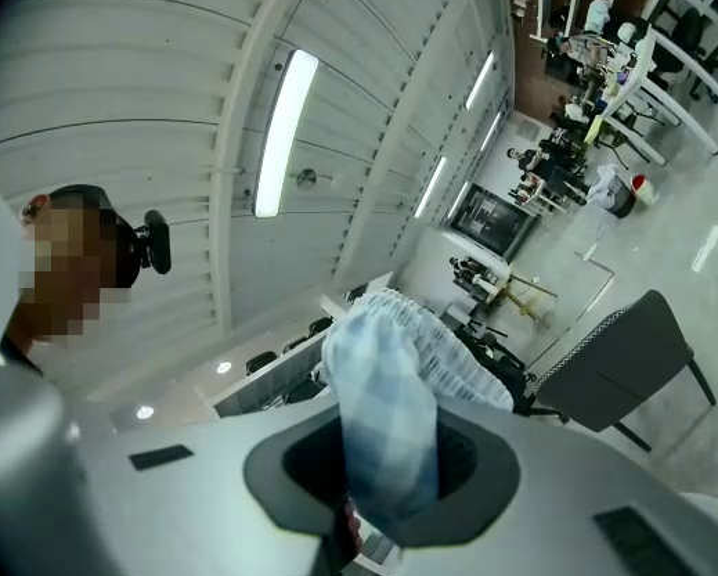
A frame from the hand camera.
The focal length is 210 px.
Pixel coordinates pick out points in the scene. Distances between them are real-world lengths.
Any idea how far pixel 439,231 is from pixel 551,285? Reply in plain English.
Measured point to point, pixel 439,231 and pixel 551,285 are 3.27 m apart.
Give me the direct distance from pixel 219,146 to pixel 530,183. Reply in plain English.
The estimated distance from pixel 530,183 to pixel 219,146 is 5.46 m.
For pixel 439,231 and pixel 415,158, whose distance to the camera is larger? Reply in plain English.
Comparing pixel 439,231 with pixel 415,158, the object at greater depth is pixel 439,231.
Which sits in front relative to the camera, pixel 475,346 or pixel 530,183? Reply in plain English.
Measured from the camera, the closer of pixel 475,346 and pixel 530,183 is pixel 475,346.
Judging by depth only, is pixel 219,146 nearer to the viewer than pixel 547,303?
Yep
